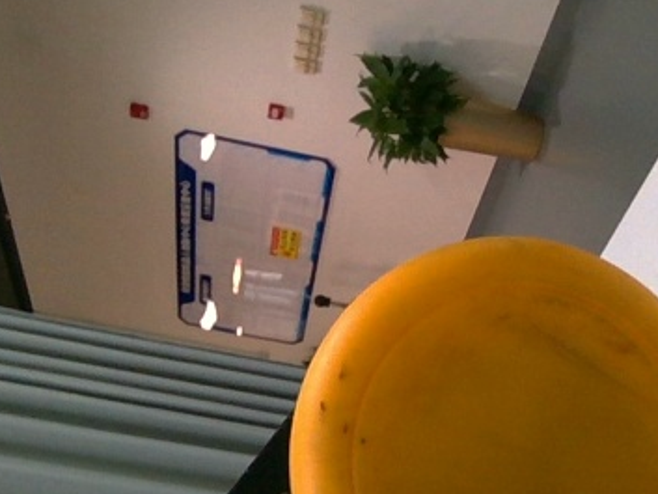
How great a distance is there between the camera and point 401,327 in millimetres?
69

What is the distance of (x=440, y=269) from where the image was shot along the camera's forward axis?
0.07 m

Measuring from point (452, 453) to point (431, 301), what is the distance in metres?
0.01

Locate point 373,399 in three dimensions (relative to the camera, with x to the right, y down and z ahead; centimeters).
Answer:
(0.4, 1.4, 6.8)

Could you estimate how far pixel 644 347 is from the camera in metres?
0.07

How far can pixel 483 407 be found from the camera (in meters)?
0.07

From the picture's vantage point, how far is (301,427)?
71mm

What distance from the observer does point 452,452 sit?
6.7 cm

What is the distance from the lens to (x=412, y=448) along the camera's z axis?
0.221 feet

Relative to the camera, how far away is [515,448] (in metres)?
0.07

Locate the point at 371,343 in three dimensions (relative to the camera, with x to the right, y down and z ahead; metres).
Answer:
(0.004, 0.009, 0.069)

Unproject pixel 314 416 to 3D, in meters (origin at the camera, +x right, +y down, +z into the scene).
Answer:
(-0.001, 0.016, 0.070)

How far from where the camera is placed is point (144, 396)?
1.76 meters
